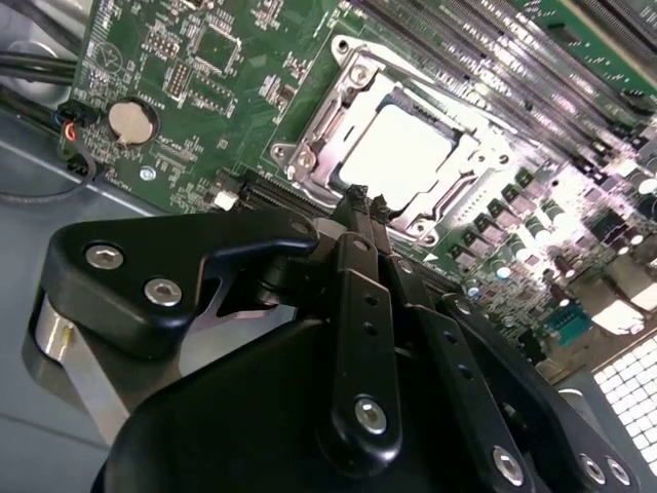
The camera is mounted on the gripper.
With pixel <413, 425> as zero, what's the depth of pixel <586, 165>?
11.5 centimeters

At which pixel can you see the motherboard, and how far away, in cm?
<206, 62>, 17.8 centimeters

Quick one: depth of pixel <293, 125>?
19.2 centimeters

